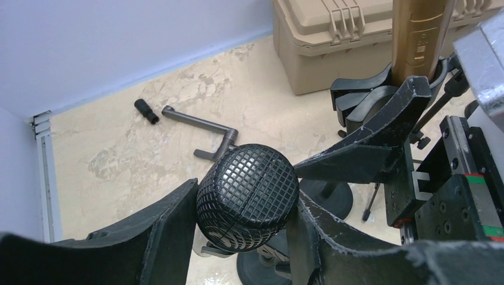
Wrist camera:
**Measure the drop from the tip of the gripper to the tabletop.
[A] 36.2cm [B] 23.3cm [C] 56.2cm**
A

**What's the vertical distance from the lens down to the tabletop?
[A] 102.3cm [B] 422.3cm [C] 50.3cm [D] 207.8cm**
C

